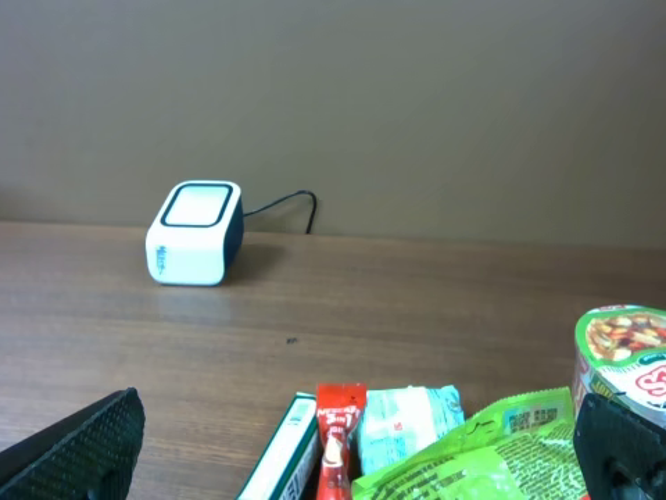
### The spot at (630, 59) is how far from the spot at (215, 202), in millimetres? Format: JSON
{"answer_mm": 510}

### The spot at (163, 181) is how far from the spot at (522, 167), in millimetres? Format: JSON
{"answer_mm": 494}

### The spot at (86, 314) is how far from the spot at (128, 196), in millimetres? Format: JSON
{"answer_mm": 252}

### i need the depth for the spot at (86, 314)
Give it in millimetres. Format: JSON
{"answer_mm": 473}

